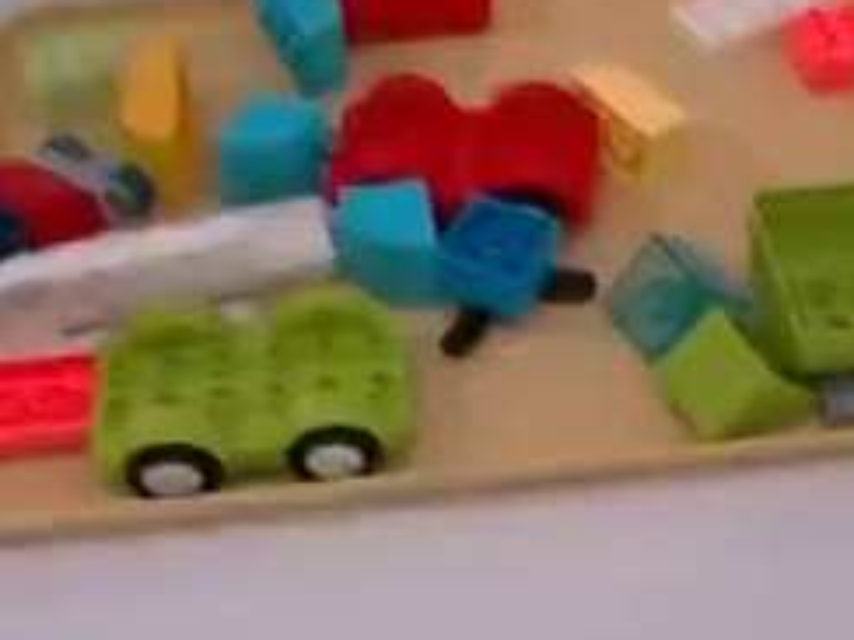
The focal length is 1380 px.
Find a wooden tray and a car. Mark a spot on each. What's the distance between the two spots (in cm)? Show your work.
Wooden tray: pixel (558, 400), depth ≈ 44.5 cm
Car: pixel (295, 389), depth ≈ 41.7 cm
Offset in the image plane ≈ 8.1 cm
Depth offset = 44.5 - 41.7 = 2.8 cm
Total distance = √(offset in the image plane² + depth offset²) = √(8.1² + 2.8²) = 8.6 cm
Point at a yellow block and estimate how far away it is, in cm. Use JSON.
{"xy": [635, 110], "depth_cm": 49.8}
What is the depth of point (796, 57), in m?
0.558
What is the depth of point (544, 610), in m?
0.396
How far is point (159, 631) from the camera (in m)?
0.392
